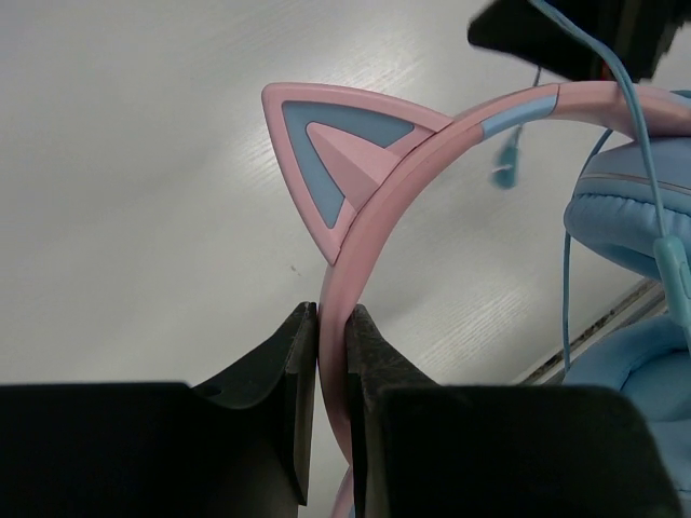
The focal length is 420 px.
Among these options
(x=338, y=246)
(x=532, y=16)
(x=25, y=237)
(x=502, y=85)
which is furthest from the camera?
(x=502, y=85)

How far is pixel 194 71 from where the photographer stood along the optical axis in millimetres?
335

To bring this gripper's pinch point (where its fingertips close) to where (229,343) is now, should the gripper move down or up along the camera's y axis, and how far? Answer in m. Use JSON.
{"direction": "down", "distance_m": 0.047}

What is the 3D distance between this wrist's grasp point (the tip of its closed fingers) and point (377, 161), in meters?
0.06

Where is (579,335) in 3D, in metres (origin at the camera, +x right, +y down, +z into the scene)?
(0.207, 0.063, 0.376)

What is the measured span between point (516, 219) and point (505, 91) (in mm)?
113

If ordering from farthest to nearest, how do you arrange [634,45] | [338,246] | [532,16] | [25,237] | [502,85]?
[502,85] > [25,237] > [532,16] > [634,45] > [338,246]

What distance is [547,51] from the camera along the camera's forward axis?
21.5cm

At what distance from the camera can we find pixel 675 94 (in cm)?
12.2

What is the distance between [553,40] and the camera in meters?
0.21

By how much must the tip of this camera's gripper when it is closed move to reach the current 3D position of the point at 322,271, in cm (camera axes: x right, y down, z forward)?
(-1.6, -1.1, 19.9)

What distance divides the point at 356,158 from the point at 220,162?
0.25 meters

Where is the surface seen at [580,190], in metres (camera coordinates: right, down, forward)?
(0.080, -0.026, 0.145)

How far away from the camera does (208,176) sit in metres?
0.34

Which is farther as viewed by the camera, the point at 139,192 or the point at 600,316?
the point at 600,316

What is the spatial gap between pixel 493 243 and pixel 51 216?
0.36 m

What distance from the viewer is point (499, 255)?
14.46 inches

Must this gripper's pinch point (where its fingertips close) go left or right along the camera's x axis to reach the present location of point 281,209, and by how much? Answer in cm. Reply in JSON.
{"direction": "left", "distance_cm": 4.9}

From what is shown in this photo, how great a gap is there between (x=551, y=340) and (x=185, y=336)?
0.31m

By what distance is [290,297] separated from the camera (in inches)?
13.58

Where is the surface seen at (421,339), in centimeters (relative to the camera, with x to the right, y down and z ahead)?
(6.2, 6.3, 35.8)

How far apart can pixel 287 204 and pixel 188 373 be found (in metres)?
0.16

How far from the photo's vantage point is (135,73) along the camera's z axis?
329mm

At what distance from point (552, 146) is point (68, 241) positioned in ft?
1.35

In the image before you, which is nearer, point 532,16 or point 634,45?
point 634,45

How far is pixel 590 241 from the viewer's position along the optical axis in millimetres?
145
